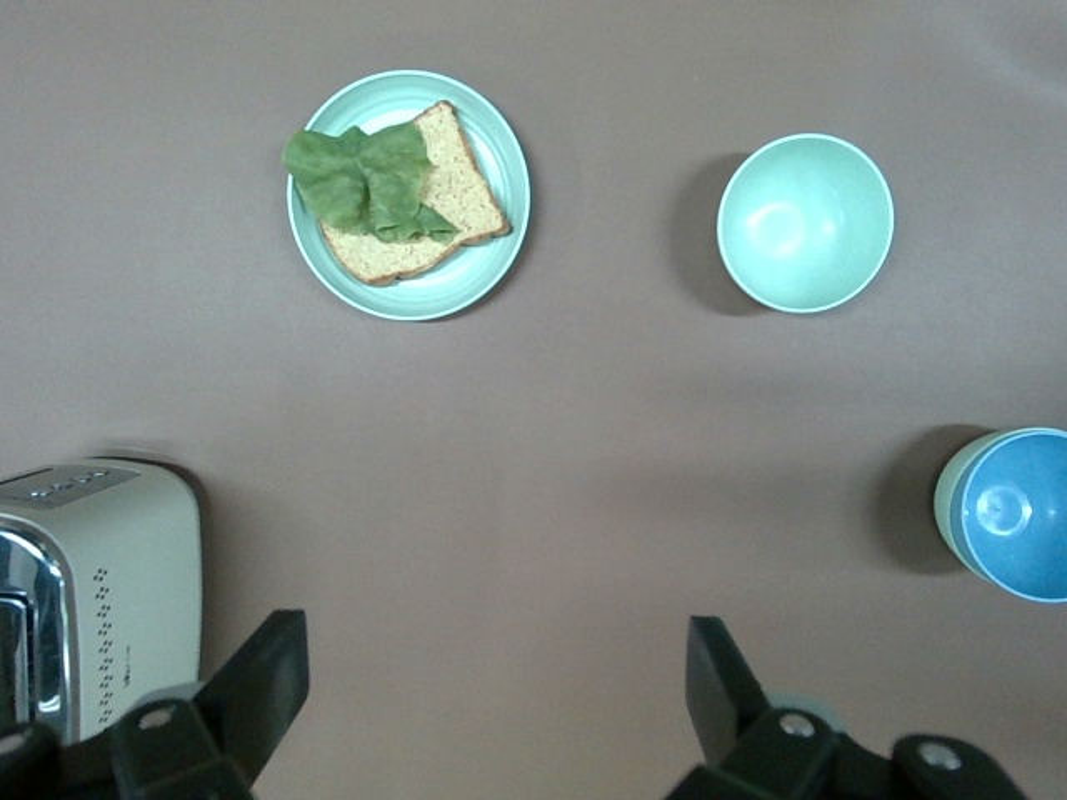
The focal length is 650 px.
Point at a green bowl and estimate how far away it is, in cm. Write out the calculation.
Position in the image: (806, 209)
Opposite edges: (805, 134), (805, 312)
Apparent size = 312 - 134 = 178 px
Physical size ≈ 13.7 cm
Distance = focal length * physical size / apparent size = 650 * 13.7 / 178 = 50.0 cm
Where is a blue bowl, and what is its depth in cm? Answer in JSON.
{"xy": [1002, 490], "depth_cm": 55.7}
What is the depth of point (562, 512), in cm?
58.1
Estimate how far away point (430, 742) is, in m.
0.613
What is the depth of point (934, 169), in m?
0.537
